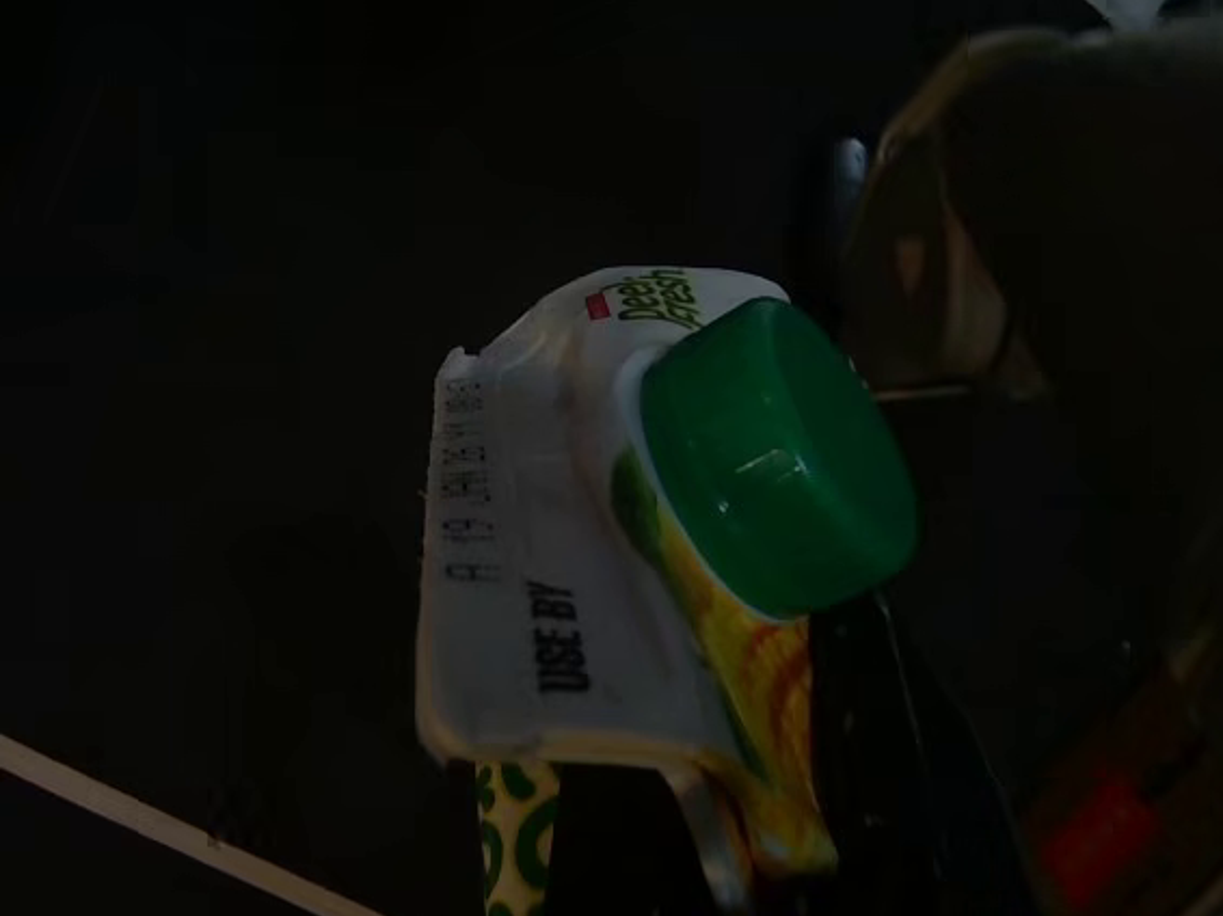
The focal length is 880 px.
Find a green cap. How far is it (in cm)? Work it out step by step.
Location: (776, 461)
Edge pixels: (701, 330), (855, 598)
Size in the image = sqrt((855 - 701)^2 + (598 - 330)^2) = 309 px
Physical size: about 2.5 cm
Distance from the camera = focal length * physical size / size in the image = 880 * 2.5 / 309 = 7.1 cm
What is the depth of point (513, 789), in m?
0.066
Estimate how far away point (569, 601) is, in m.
0.064
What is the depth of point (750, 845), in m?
0.063
